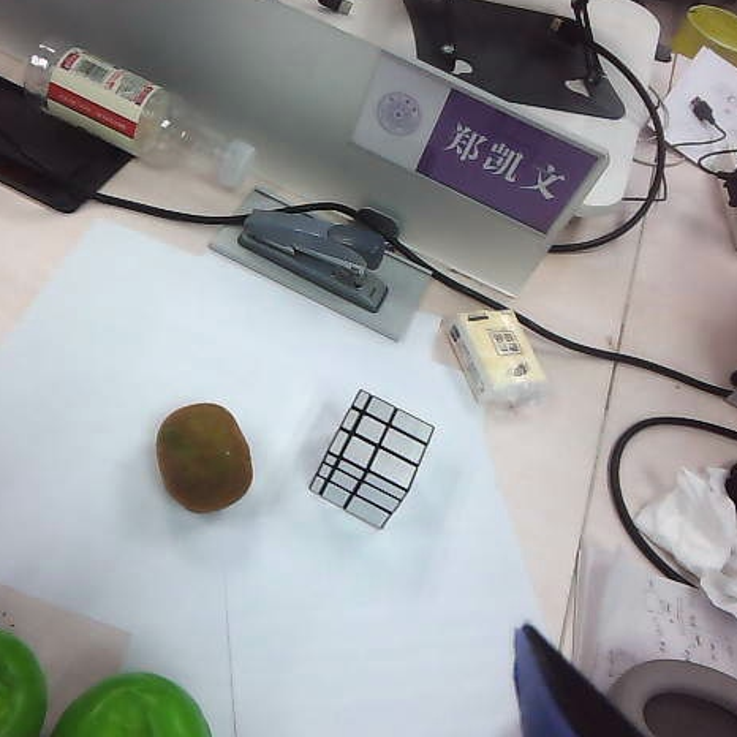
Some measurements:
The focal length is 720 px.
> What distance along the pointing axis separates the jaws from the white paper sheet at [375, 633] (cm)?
23.6 centimetres
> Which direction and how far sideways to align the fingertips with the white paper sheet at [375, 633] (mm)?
51 millimetres to the right
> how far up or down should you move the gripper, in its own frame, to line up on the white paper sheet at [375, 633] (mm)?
308 millimetres down
